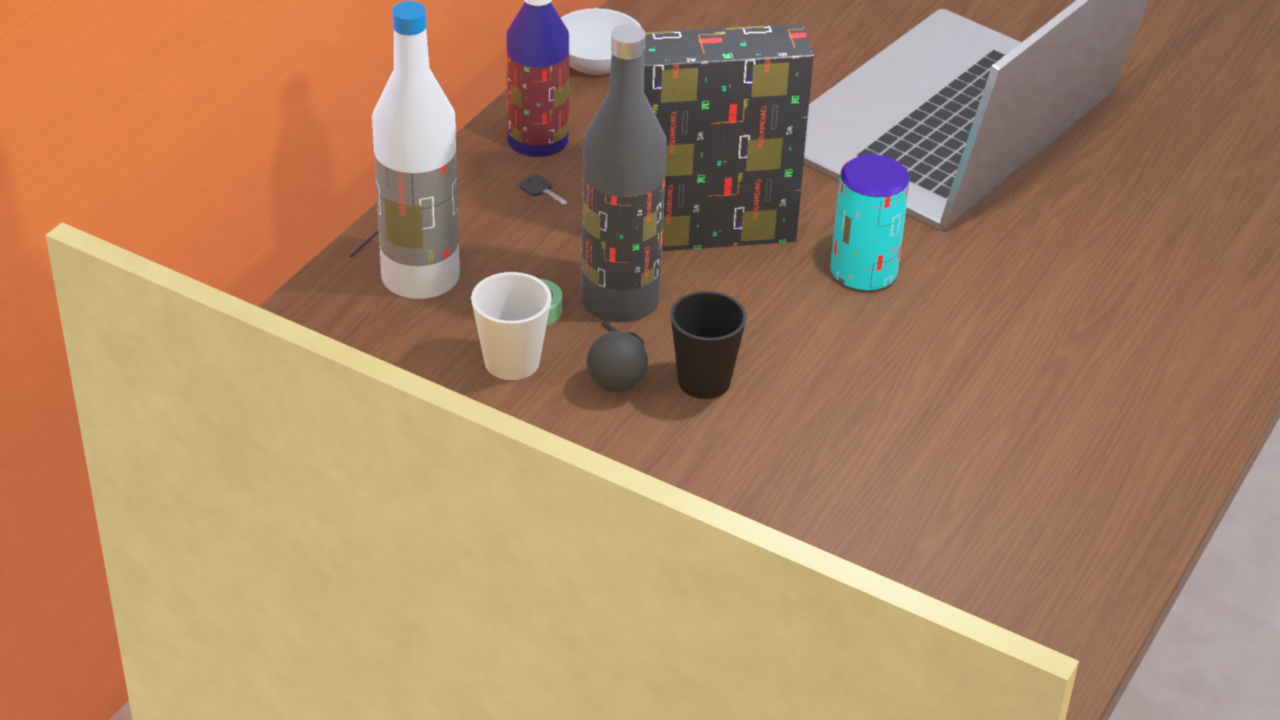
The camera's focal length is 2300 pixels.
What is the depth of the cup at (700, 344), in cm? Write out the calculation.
True span ≈ 9.6 cm
Edges: (688, 394), (714, 292)
Span in the image = √((714 − 688)² + (394 − 292)²) = 105 px
Distance = focal length × true span / span in the image = 2300 × 9.6 / 105 = 210.3 cm
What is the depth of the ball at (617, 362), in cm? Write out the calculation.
True span ≈ 5.5 cm
Edges: (617, 331), (617, 392)
Span in the image = 392 − 331 = 61 px
Distance = focal length × true span / span in the image = 2300 × 5.5 / 61 = 207.4 cm
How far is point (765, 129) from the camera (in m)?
2.194
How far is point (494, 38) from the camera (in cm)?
303.9
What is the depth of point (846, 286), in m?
2.242
